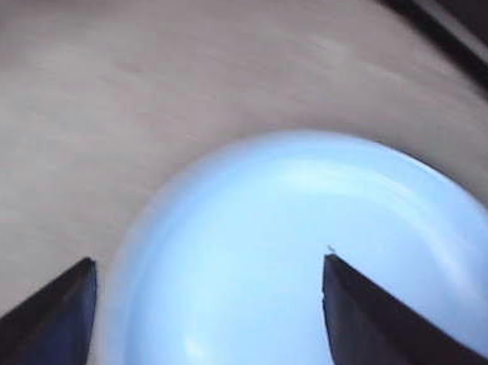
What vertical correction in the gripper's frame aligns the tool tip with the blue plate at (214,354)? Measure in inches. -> down: 5.2
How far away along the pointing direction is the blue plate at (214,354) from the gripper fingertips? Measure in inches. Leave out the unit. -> 4.8
